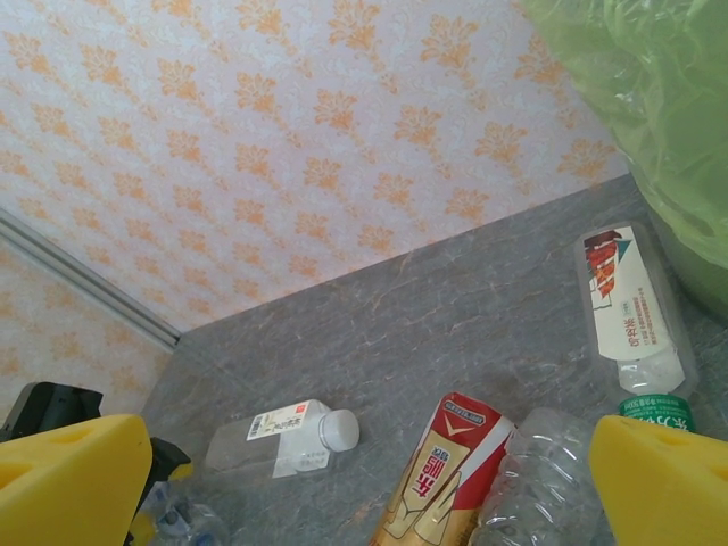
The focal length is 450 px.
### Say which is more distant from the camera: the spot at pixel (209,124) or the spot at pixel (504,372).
The spot at pixel (209,124)

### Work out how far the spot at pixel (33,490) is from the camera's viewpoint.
About 2.5 inches

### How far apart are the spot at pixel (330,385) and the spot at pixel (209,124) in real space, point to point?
About 14.1 inches

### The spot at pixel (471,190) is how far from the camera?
About 21.5 inches

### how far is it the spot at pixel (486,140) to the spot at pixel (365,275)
About 10.4 inches

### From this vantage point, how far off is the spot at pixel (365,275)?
About 26.0 inches

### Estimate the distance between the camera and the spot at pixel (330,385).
About 21.6 inches

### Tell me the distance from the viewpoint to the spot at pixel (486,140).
About 19.5 inches

